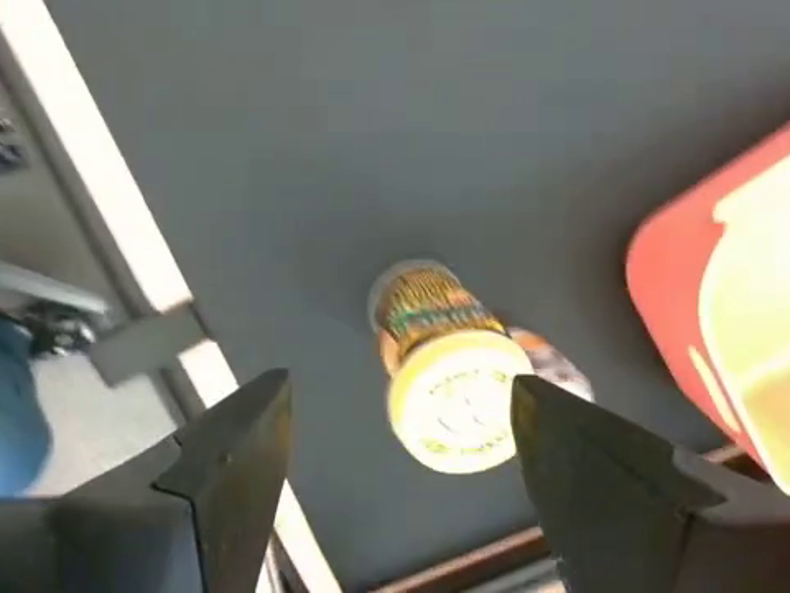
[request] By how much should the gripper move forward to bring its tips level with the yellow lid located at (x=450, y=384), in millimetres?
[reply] Around 56 millimetres forward.
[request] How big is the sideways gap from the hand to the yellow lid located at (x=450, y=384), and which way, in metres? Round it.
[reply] Best guess: 0.02 metres to the right.
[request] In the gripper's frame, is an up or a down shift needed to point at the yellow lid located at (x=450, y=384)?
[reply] It's down.
